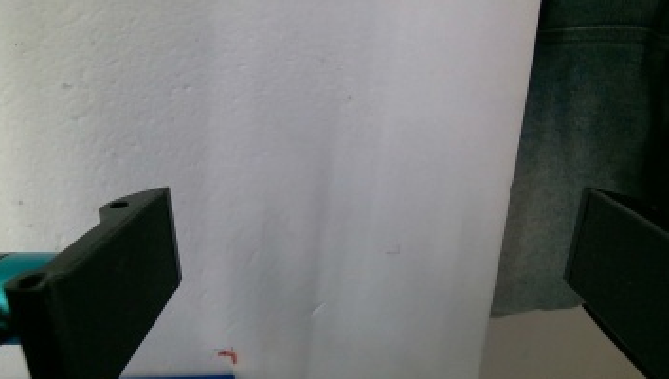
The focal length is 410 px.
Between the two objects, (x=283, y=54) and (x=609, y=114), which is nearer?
(x=283, y=54)

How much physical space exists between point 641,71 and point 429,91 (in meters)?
0.17

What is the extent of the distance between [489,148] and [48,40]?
7.90 inches

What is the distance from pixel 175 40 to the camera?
17.2 cm

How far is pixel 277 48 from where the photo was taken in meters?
0.18

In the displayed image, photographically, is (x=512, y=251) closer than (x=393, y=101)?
No

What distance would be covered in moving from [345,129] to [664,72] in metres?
0.22

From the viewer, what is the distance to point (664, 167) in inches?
10.63

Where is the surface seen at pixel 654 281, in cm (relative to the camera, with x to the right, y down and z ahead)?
(5.8, 1.7, 7.4)

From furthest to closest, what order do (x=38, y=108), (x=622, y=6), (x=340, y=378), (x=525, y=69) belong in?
(x=622, y=6)
(x=340, y=378)
(x=525, y=69)
(x=38, y=108)

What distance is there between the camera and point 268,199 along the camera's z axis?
0.640 ft

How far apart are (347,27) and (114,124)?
0.358 ft

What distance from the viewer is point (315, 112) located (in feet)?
0.62

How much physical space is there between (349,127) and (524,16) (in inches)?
3.79

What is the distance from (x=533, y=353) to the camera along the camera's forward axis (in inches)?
40.30

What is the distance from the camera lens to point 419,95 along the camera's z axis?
19.3 cm

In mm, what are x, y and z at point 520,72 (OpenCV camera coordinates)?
(89, -56, 197)

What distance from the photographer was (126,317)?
0.07 meters

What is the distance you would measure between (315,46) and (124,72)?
0.08 metres

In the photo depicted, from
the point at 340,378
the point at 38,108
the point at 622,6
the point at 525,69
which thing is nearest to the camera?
the point at 38,108

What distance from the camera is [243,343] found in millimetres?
213

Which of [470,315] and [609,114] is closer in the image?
[470,315]

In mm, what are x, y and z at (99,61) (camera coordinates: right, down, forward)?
(-97, -53, 169)
